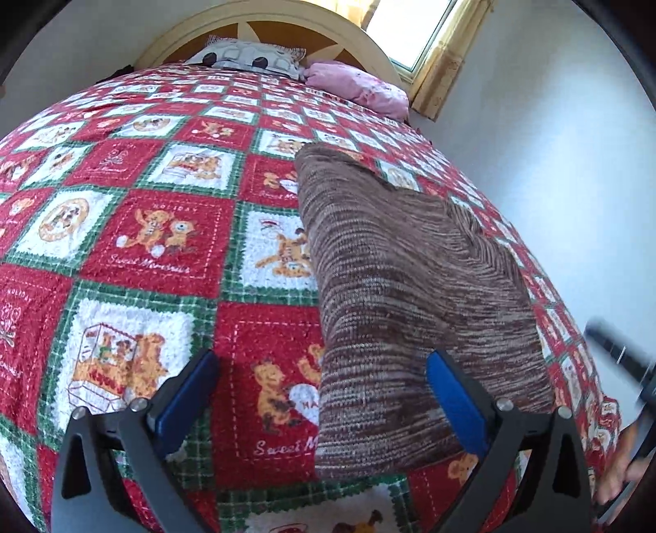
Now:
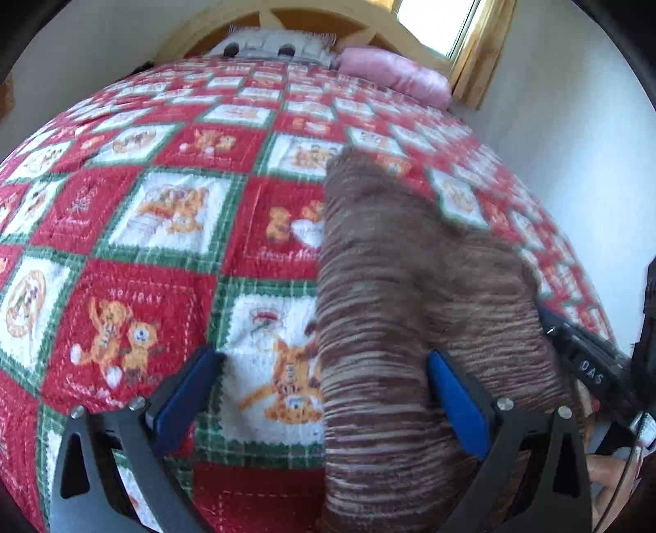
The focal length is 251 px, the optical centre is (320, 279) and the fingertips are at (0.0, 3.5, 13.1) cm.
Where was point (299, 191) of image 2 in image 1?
[282, 165]
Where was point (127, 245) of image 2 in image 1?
[164, 182]
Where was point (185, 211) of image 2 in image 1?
[206, 168]
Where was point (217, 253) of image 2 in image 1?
[233, 190]
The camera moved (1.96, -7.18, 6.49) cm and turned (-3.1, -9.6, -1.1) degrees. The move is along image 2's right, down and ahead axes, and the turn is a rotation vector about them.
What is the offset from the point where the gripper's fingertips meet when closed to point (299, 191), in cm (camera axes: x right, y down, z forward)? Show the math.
Match in image 1: (282, 165)
Lens distortion: too large to triangulate
Depth by eye ≈ 18.5 cm
Right of the camera ≈ -1.6 cm
Down from the camera ≈ -6.8 cm
From the fingertips = (right, down, depth) - fingertips = (-1.6, -6.8, 18.5) - (0.0, 3.5, 13.1) = (-1.6, -10.3, 5.4) cm
Between the fingers? no
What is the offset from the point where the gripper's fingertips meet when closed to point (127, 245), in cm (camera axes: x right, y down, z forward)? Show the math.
Match in image 1: (164, 182)
Lens distortion: too large to triangulate
Depth by eye ≈ 11.9 cm
Right of the camera ≈ -11.8 cm
Down from the camera ≈ -2.1 cm
From the fingertips = (right, down, depth) - fingertips = (-11.8, -2.1, 11.9) - (0.0, 3.5, 13.1) = (-11.8, -5.6, -1.2) cm
Between the fingers? no
